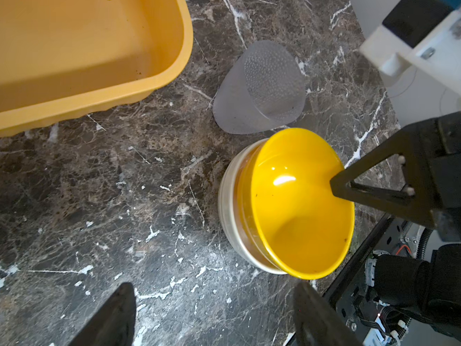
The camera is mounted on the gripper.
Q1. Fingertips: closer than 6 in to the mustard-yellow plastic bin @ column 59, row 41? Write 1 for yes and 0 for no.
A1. 0

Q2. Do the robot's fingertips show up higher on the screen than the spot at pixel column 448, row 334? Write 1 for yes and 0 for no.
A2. 1

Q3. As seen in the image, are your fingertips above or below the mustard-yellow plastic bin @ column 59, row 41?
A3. below

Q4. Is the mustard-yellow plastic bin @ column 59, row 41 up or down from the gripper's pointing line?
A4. up

